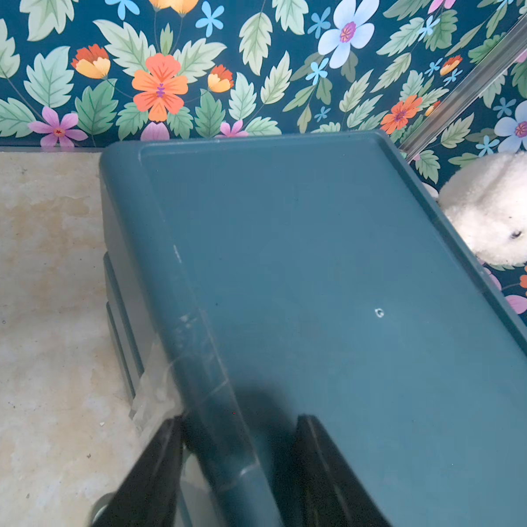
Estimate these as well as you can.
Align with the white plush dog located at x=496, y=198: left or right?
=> Right
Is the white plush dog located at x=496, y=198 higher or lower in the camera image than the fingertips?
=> Higher
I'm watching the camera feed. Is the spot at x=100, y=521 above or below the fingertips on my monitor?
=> Below
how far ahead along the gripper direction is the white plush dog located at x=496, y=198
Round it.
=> ~10 in
